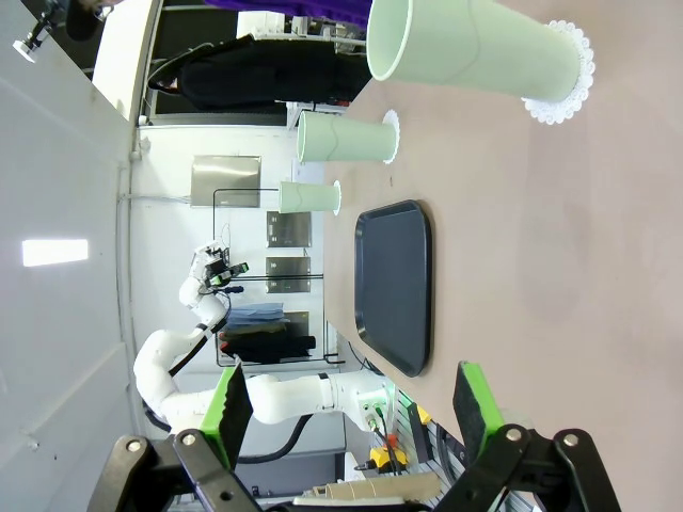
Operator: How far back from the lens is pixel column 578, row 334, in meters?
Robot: 0.269 m
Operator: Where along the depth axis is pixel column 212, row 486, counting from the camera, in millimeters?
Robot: 79 mm
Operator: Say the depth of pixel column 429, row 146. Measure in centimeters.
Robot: 51.5 cm
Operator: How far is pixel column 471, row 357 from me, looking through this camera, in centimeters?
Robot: 43.0 cm
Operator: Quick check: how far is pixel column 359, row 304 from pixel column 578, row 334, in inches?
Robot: 23.3 in
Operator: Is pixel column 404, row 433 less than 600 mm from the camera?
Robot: no
